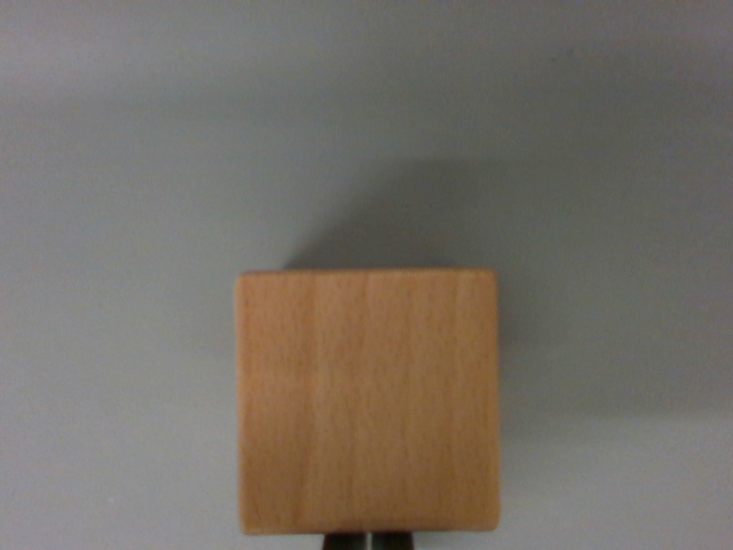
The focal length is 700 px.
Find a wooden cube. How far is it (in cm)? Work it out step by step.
Location: (368, 369)
Edges: (238, 403), (497, 398)
Size in pixels = sqrt((497 - 238)^2 + (403 - 398)^2) = 259 px
True size: about 4.4 cm
Depth = focal length * true size / size in pixels = 700 * 4.4 / 259 = 11.9 cm
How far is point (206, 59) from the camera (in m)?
0.157
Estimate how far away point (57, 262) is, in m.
0.159
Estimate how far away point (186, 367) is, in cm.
16.0
